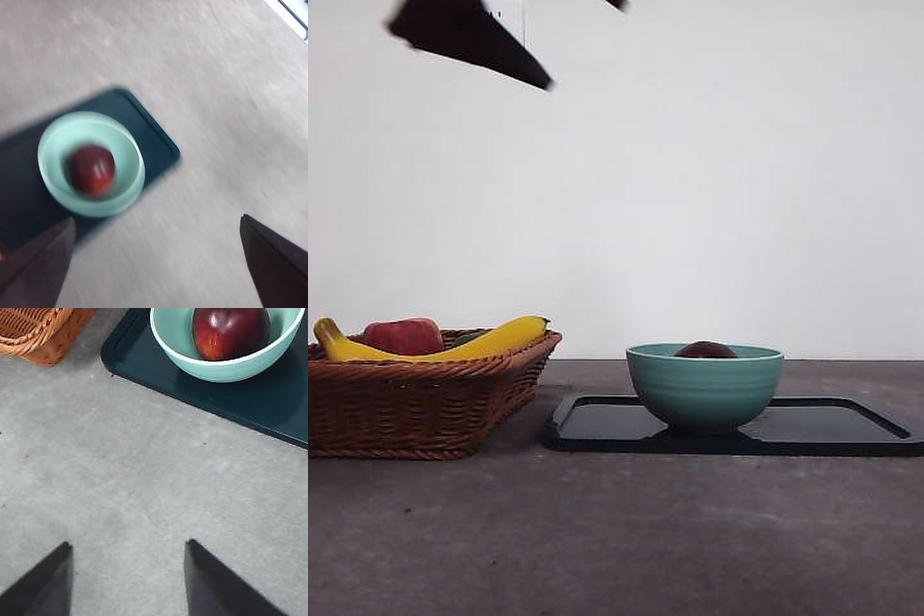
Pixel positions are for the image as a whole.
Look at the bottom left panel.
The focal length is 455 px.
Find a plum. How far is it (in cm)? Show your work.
Pixel: (230, 318)
Edge pixels: (193, 336), (264, 308)
Size in the image = sqrt((264 - 193)**2 + (336 - 308)**2) = 76 px
True size ~ 5.7 cm
Depth = focal length * true size / size in the image = 455 * 5.7 / 76 = 34.1 cm
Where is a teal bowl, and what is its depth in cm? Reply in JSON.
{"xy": [270, 357], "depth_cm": 33.9}
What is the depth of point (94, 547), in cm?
35.6
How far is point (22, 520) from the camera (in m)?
0.386
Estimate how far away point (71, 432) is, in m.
0.417
